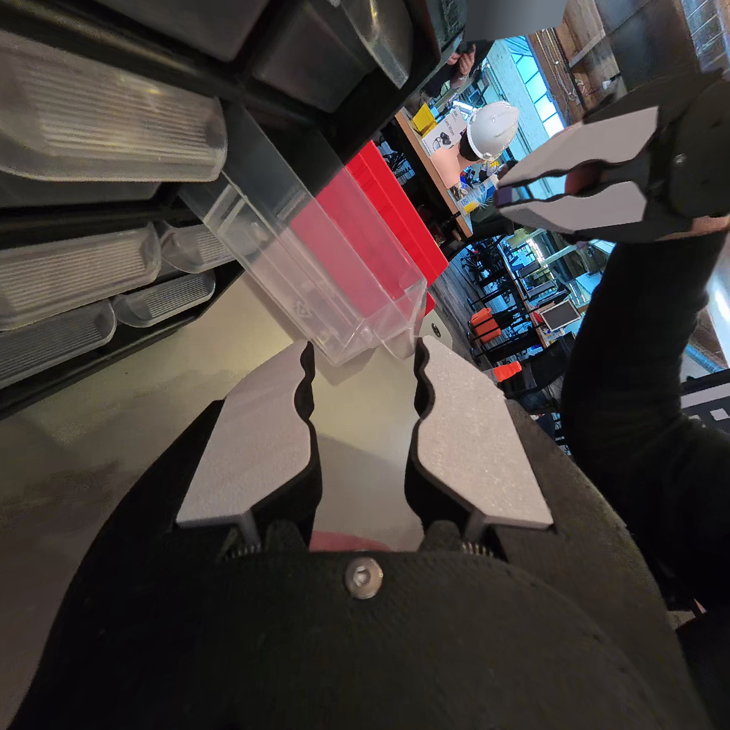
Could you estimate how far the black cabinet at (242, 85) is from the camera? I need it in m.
Roughly 0.077m from the viewpoint.
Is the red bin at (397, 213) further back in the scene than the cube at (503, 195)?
yes
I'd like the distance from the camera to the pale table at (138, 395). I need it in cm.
17.5cm or so.
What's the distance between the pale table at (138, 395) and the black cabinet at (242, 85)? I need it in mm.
~164mm
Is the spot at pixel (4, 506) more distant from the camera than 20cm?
no
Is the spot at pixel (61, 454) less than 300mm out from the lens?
yes
